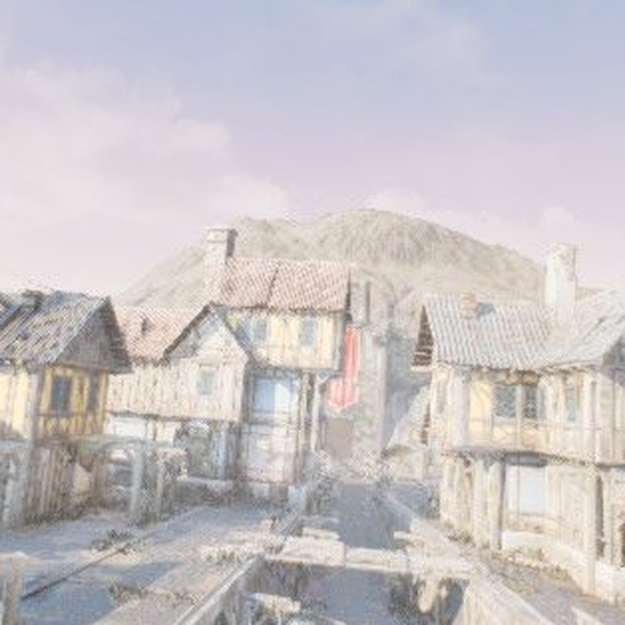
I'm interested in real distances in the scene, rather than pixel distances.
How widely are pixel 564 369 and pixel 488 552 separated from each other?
744 cm

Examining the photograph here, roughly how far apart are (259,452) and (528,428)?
553 inches

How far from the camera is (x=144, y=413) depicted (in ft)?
113

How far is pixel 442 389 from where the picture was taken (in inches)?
1042

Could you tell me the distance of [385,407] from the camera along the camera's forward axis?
70.4 metres

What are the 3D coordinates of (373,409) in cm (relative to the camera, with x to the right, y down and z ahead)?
(616, 1029, 6734)

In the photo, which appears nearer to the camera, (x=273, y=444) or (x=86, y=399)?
(x=86, y=399)

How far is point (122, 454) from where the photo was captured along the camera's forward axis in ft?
115

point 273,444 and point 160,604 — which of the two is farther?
point 273,444

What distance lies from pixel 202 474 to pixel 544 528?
16277 millimetres

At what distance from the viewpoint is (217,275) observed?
3585 cm

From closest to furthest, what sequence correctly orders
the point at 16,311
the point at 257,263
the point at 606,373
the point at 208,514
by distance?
the point at 606,373, the point at 16,311, the point at 208,514, the point at 257,263

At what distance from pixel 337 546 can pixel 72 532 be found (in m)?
9.31

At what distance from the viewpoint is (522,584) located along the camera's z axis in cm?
2006

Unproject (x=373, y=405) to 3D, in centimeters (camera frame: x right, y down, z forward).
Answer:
(617, 988, 6740)

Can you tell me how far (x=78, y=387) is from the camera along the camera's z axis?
2573cm

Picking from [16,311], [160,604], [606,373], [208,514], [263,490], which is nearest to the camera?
[160,604]

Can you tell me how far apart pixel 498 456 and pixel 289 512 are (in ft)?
32.9

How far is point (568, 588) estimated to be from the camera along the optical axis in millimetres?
20516

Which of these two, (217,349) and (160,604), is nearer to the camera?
(160,604)

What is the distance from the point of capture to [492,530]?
958 inches

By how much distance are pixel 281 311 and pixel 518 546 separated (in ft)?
51.4

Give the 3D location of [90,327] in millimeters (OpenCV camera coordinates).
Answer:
(-9264, 681, 25967)
